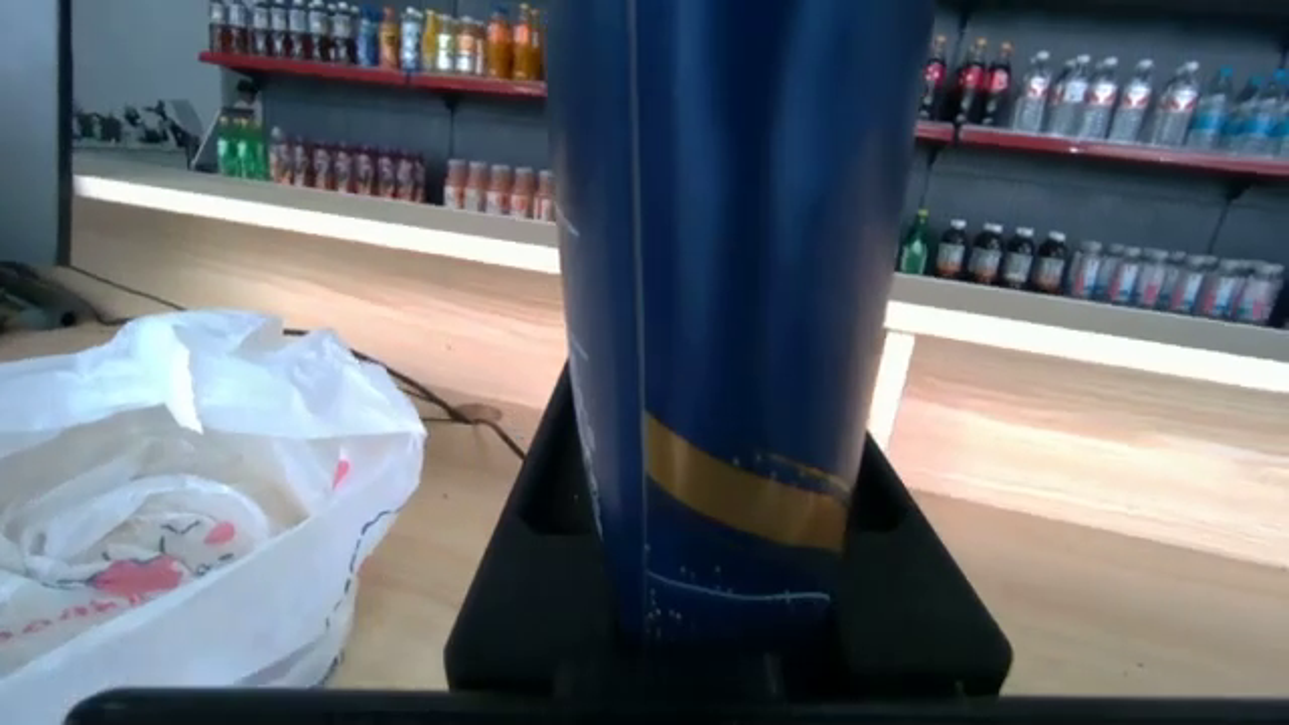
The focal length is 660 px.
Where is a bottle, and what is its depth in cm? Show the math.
Location: (1032, 101)
Edge pixels: (1024, 132), (1041, 51)
Apparent size = √((1041 - 1024)² + (132 - 51)²) = 83 px
Real size ≈ 20.3 cm
Depth = focal length × real size / apparent size = 660 × 20.3 / 83 = 161.4 cm
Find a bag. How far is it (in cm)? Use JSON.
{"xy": [212, 446], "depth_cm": 33.5}
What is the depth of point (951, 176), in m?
1.877
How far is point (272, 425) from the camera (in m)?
0.329
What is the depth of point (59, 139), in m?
0.516
